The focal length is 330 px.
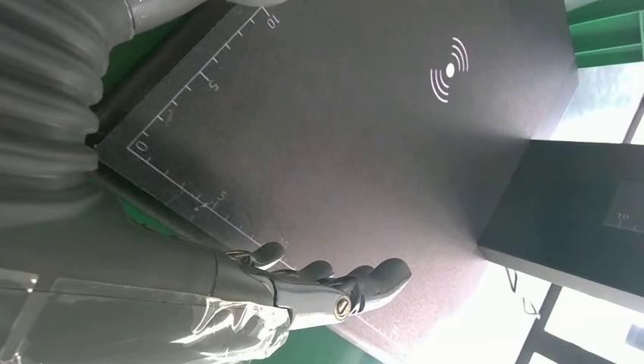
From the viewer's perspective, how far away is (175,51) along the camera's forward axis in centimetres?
14.7

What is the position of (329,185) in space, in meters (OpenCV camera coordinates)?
(0.005, -0.001, 0.207)

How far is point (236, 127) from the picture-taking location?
0.166m

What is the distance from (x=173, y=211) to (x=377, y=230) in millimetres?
140

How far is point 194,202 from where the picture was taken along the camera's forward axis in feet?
0.526

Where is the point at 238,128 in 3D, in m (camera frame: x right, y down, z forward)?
(-0.042, -0.030, 0.167)

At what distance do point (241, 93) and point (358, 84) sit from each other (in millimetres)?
78

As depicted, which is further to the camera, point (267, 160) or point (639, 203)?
point (639, 203)

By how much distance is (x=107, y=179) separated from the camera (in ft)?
0.462

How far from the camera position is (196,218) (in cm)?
16.2

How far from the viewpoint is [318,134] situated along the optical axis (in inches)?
7.70

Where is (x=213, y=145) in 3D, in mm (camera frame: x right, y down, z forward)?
(-53, -20, 161)

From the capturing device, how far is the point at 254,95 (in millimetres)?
169

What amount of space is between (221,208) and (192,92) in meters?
0.059

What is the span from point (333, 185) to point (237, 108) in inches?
3.02

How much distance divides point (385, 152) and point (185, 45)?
14.1cm

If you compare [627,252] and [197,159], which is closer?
[197,159]

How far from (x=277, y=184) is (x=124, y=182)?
0.075 m

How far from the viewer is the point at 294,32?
17.6 centimetres

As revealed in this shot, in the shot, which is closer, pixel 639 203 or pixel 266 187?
pixel 266 187

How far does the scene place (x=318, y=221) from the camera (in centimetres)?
20.6
